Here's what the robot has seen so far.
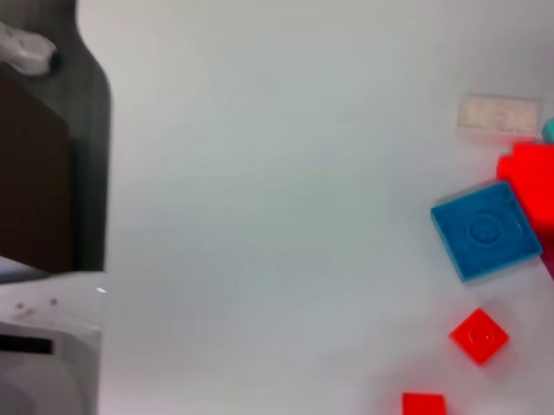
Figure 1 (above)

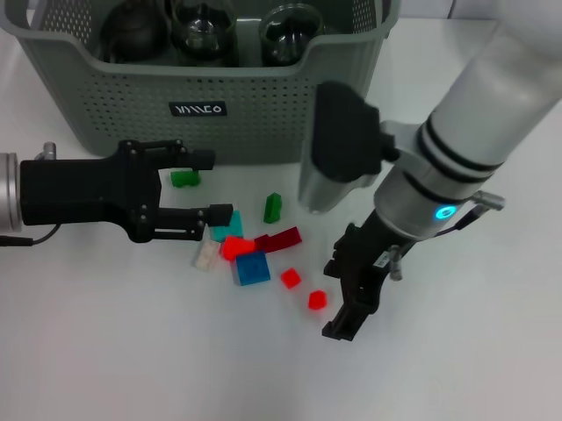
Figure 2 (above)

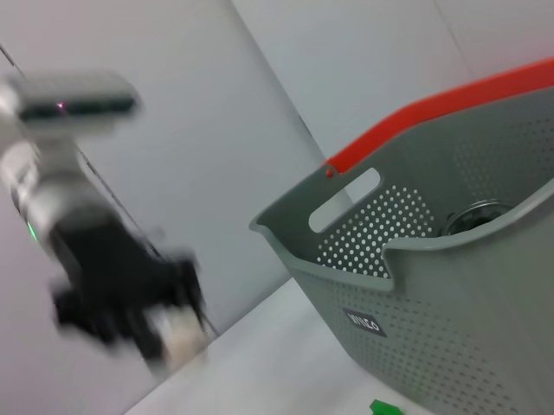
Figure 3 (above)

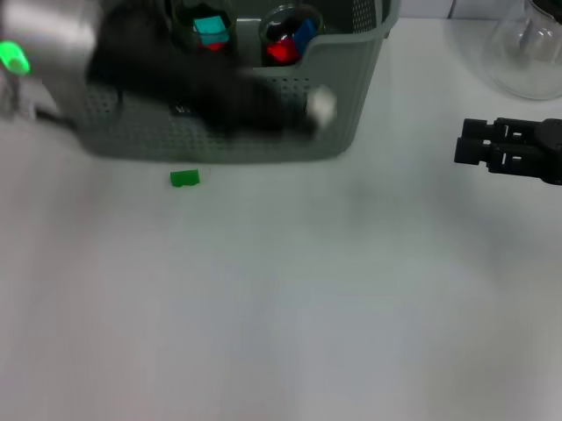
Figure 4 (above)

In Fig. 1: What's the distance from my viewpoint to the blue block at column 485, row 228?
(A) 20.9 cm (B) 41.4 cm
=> (A) 20.9 cm
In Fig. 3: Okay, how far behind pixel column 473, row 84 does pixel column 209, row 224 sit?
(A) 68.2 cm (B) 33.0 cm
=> (B) 33.0 cm
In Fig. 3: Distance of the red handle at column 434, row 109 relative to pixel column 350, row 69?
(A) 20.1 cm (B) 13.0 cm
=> (A) 20.1 cm
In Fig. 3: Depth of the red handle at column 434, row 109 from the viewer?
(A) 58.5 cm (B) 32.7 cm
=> (A) 58.5 cm
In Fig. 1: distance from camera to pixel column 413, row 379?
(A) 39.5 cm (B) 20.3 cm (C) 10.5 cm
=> (B) 20.3 cm
